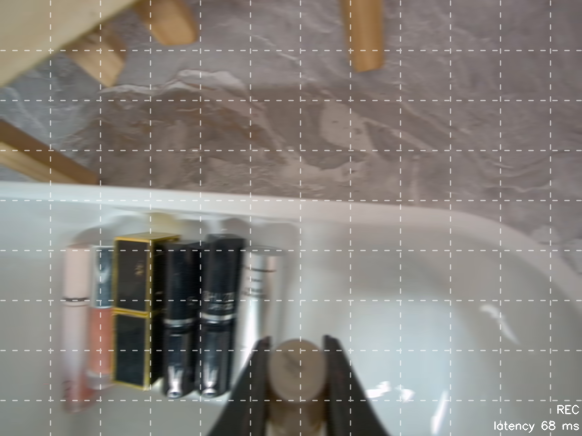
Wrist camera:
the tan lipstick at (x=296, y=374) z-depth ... 7 cm
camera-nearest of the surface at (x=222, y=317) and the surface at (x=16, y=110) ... The surface at (x=222, y=317)
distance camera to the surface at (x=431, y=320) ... 12 cm
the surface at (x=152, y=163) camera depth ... 15 cm
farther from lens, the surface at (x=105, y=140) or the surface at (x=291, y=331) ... The surface at (x=105, y=140)
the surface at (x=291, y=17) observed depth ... 13 cm
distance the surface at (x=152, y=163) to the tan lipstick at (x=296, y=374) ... 14 cm
